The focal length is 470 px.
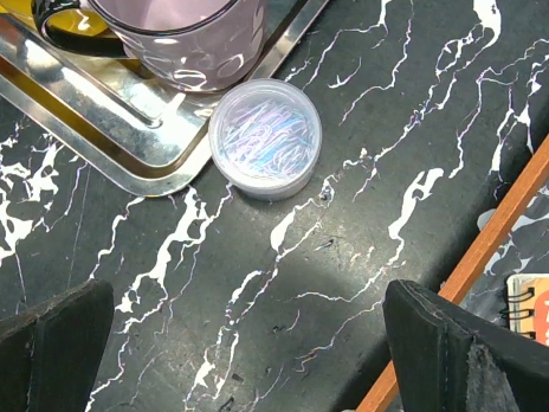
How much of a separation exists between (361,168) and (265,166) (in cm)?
7.5

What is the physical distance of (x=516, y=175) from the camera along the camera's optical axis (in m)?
0.29

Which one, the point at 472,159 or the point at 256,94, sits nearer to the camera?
the point at 256,94

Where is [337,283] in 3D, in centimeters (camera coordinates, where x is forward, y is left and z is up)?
(28.6, -3.9, -4.8)

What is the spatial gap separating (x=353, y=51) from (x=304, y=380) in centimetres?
20.9

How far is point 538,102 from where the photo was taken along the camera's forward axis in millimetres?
291

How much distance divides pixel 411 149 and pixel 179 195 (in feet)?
0.49

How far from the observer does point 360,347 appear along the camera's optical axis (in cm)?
28.0

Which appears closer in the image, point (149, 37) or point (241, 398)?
point (149, 37)

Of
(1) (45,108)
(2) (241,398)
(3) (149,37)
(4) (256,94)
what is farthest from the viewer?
(1) (45,108)

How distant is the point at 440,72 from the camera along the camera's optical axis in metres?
0.30

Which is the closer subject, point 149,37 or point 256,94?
point 149,37

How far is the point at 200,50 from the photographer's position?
0.771 feet

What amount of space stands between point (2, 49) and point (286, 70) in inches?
7.54

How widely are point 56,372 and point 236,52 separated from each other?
19.9 centimetres

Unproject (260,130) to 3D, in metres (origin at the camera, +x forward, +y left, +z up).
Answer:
(0.247, 0.007, 0.039)

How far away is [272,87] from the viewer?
24.5 centimetres

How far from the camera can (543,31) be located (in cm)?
29.6

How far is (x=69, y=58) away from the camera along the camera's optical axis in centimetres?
31.2

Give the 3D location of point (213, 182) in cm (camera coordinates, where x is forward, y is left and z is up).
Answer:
(29.8, 3.9, 1.4)

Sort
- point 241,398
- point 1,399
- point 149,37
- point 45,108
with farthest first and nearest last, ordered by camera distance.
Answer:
1. point 45,108
2. point 241,398
3. point 149,37
4. point 1,399

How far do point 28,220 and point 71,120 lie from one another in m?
0.07

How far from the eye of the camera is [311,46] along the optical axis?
0.30 meters
